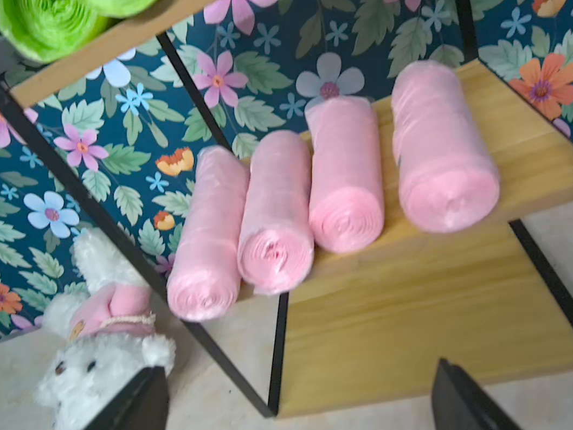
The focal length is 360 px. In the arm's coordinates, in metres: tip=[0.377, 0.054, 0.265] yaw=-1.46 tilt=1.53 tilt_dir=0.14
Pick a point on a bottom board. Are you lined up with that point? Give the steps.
Bottom board: at (400, 328)
Going straight down, the gripper lands: below the picture
Offset right in the picture: about 0.003 m
Offset up in the picture: about 0.196 m
Picture right, in the arm's axes = (cos(yaw), sin(yaw)) = (cos(-1.46), sin(-1.46)) = (0.111, -0.994)
Picture up, in the arm's axes = (-sin(yaw), cos(yaw)) = (0.994, 0.111)
Move = offset right * picture right + offset up * picture up = 0.003 * (0.111, -0.994) + 0.196 * (0.994, 0.111) = (0.195, 0.019) m
New position = tip + move = (0.377, 0.054) + (0.195, 0.019) = (0.572, 0.073) m
Length of the move = sqrt(0.195^2 + 0.019^2) = 0.196 m
Lined up (within 0.02 m)? 0.196 >= 0.02, so no
